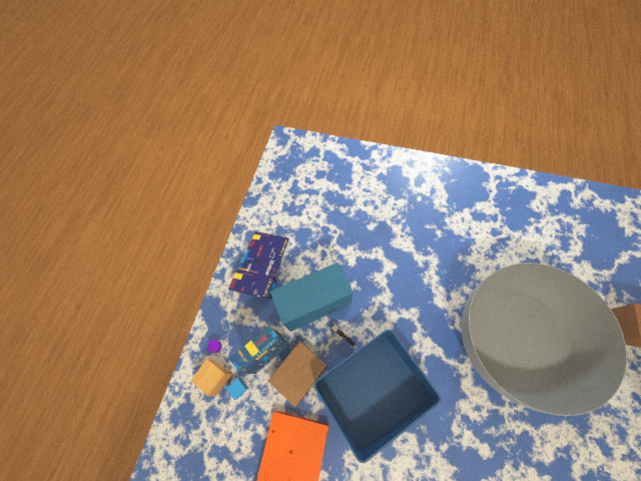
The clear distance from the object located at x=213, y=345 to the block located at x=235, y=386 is 5.9 centimeters.
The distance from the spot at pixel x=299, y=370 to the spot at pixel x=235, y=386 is 10.9 centimeters.
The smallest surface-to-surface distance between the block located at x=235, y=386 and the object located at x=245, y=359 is 2.3 centimeters.
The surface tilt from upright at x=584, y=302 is 8 degrees.
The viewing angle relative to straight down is 23 degrees.
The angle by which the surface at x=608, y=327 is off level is 87 degrees.
